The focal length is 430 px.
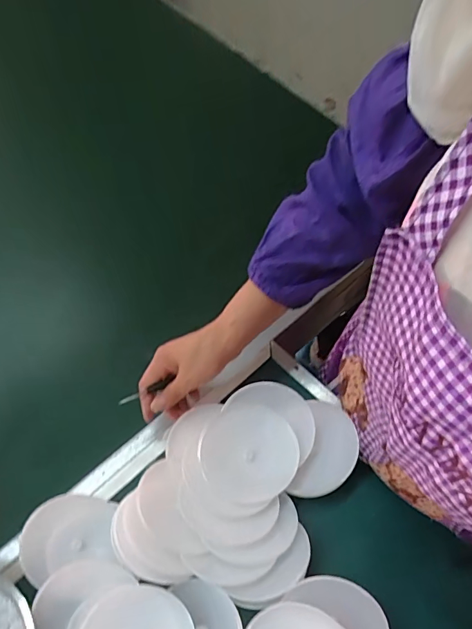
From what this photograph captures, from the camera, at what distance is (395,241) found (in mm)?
305

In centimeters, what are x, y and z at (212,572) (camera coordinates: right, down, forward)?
(-2.4, 26.8, 39.0)

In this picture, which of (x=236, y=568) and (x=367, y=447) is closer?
(x=236, y=568)

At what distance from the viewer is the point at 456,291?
26.9 centimetres

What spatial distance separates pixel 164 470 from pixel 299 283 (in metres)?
0.24

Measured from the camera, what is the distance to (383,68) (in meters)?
0.38

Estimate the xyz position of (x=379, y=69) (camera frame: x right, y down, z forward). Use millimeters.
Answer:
(105, -156, 380)

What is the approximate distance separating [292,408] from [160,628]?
28.4cm

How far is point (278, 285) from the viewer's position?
0.46 metres

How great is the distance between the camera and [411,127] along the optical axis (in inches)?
13.81

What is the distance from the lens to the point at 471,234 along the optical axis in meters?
0.26

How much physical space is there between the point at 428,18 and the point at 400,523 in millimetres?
437

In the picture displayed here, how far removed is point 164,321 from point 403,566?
58.6 centimetres

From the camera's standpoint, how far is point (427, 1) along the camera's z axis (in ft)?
1.09

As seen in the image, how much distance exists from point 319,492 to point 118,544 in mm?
231

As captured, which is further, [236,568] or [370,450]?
[370,450]

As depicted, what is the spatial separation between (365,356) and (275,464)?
168mm

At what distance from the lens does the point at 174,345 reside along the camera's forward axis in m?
0.49

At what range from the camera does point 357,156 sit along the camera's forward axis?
0.41 m

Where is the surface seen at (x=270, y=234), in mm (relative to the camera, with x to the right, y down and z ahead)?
(37, -63, 476)
